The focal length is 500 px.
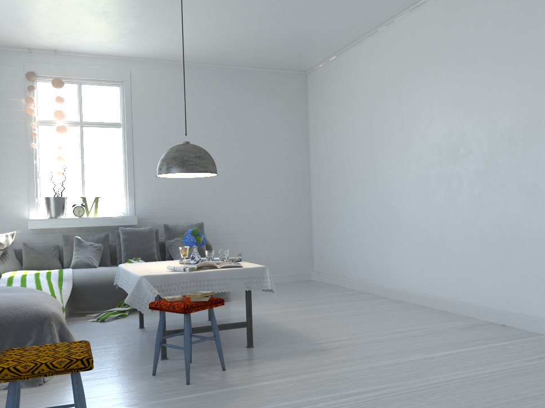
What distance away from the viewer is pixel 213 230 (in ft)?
27.0

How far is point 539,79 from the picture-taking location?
464 centimetres

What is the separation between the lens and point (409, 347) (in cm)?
430

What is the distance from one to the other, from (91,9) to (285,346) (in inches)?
177

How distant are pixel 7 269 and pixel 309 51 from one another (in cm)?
531

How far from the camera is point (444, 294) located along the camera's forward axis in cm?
583

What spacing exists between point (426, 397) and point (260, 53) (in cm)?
598

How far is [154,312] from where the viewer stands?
245 inches

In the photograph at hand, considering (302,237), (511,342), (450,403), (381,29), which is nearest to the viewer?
(450,403)

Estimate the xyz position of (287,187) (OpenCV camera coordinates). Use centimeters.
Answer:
(27, -28, 876)

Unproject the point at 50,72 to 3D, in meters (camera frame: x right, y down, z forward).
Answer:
(-3.25, -1.93, 7.34)

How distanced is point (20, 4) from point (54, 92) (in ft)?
5.98

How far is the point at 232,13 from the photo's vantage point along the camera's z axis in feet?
20.4

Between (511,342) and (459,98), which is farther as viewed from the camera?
(459,98)

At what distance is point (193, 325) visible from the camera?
5431 mm

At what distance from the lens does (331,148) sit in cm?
819

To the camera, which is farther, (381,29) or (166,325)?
(381,29)

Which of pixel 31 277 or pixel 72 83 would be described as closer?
pixel 31 277

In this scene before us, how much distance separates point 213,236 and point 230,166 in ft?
3.95

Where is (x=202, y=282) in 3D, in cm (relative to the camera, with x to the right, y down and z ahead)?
(-59, 67, 424)

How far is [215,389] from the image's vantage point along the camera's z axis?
3.40 metres

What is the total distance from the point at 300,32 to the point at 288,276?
4.02m

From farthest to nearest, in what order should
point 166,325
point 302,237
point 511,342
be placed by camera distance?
point 302,237
point 166,325
point 511,342
